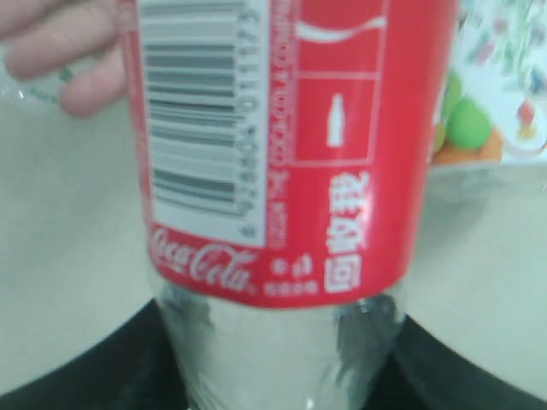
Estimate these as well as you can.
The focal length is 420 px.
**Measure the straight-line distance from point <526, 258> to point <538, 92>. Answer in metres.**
Roughly 0.110 m

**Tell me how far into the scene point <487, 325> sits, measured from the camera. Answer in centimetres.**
Roughly 26.0 cm

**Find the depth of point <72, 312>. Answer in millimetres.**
Roughly 292 mm

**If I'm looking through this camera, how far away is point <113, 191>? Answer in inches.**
Roughly 11.4 in

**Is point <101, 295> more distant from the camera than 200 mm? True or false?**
True

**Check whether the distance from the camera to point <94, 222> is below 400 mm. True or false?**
True

